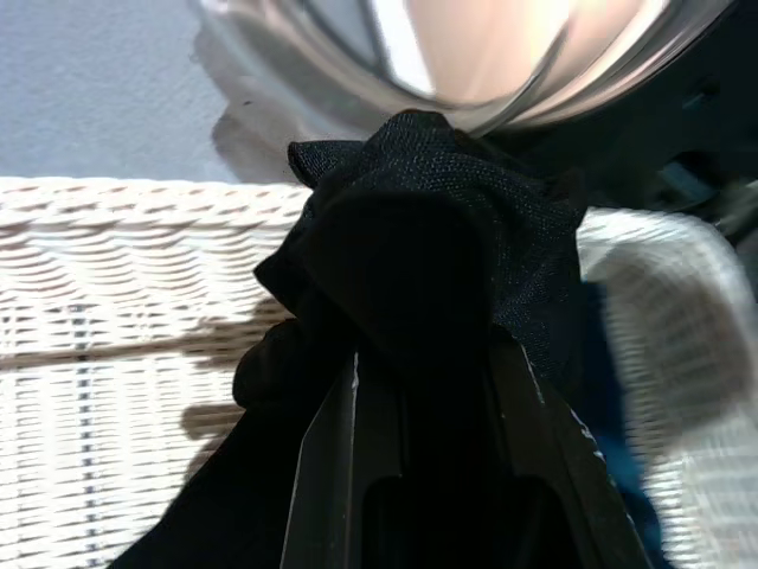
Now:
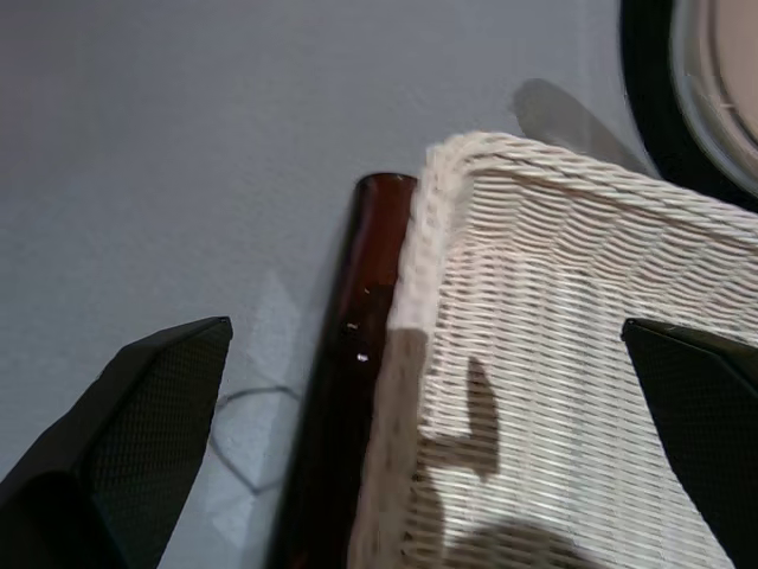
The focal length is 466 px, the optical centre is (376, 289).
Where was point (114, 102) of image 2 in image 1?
out of view
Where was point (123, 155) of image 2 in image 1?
out of view
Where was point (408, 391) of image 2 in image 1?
out of view
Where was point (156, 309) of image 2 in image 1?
out of view
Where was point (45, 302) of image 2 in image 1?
out of view
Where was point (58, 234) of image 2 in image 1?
out of view
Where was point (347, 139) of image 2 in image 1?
out of view
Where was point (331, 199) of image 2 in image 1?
out of view
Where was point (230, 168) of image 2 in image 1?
out of view
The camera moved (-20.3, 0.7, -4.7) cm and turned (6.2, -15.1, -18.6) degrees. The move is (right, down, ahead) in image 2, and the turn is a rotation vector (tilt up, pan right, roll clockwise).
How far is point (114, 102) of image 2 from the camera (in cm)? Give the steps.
Match in image 1: out of view, so can't triangulate
Depth ≈ 69.3 cm
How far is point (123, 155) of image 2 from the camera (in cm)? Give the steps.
Match in image 1: out of view, so can't triangulate
Depth ≈ 66.2 cm
